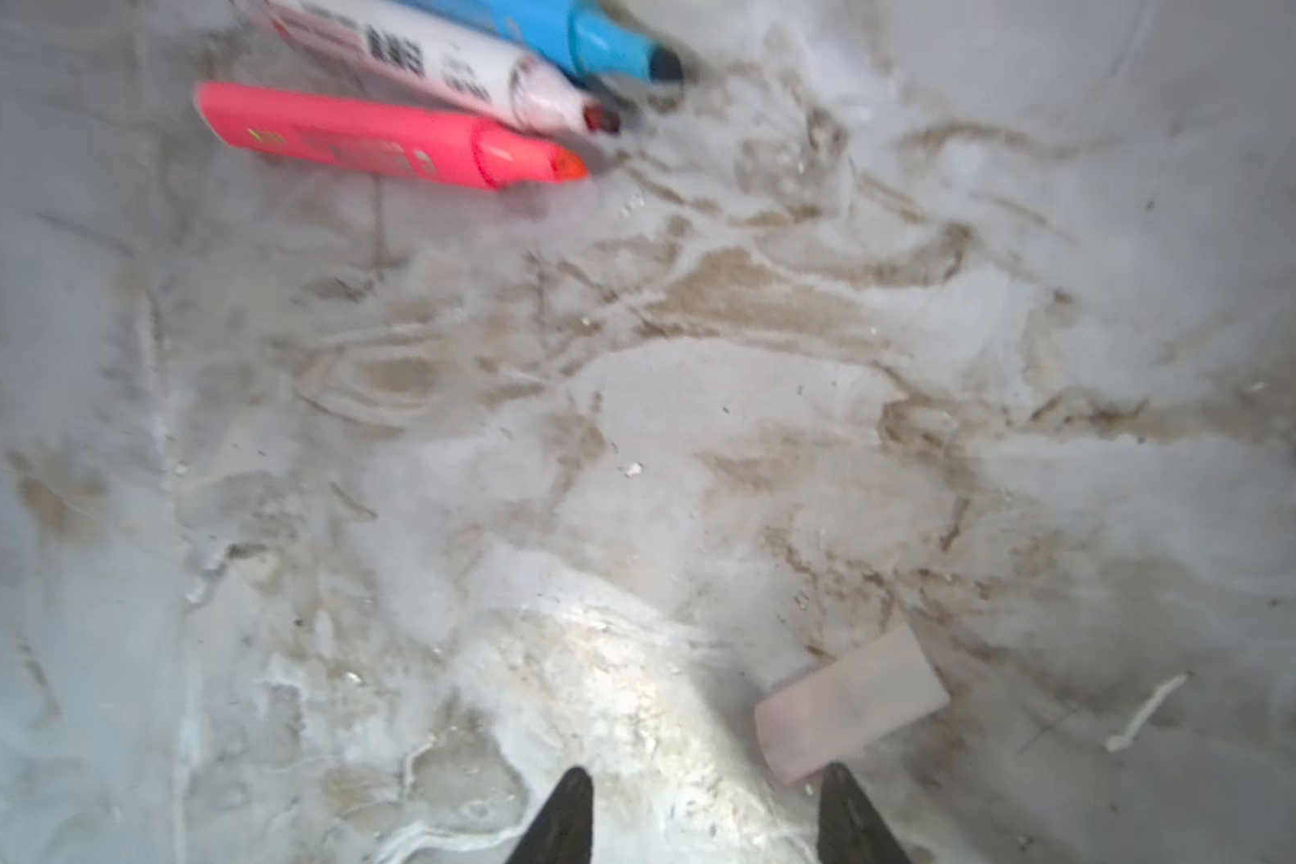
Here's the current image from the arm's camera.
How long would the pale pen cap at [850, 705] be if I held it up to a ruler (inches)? 1.6 in.
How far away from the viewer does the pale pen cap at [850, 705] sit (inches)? 4.5 in.
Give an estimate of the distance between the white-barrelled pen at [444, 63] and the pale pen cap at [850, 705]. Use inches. 6.4 in.
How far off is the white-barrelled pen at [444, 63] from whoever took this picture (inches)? 5.0 in.
